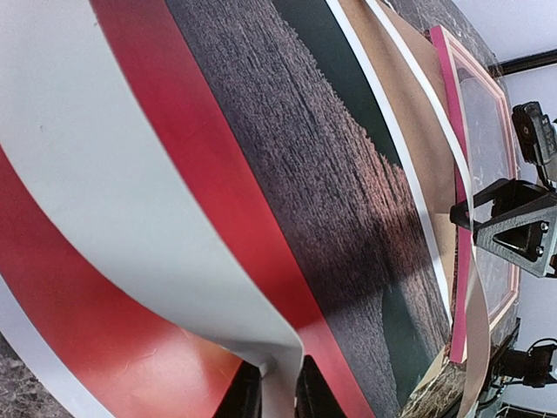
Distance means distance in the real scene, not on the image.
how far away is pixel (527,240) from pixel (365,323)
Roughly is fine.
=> 160 mm.
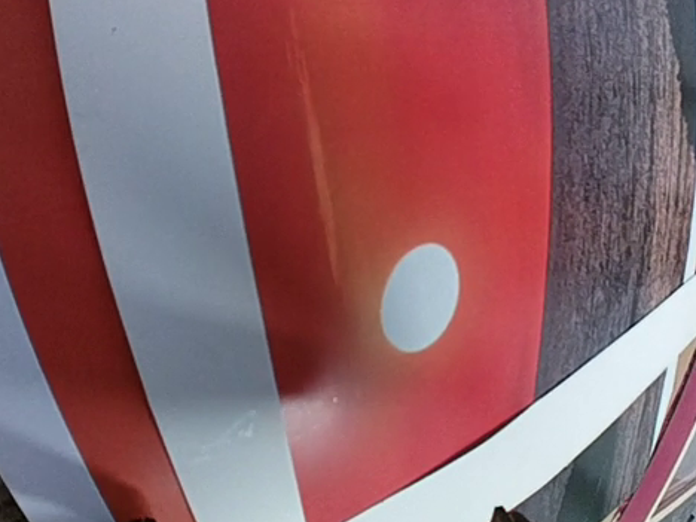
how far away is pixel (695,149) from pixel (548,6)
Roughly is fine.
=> 142 mm.
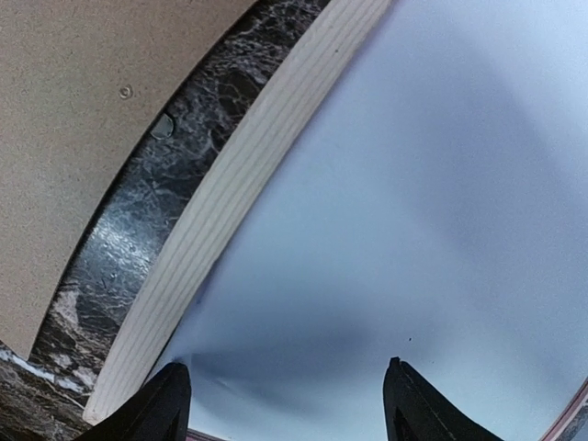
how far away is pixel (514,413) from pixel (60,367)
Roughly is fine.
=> 264 mm.
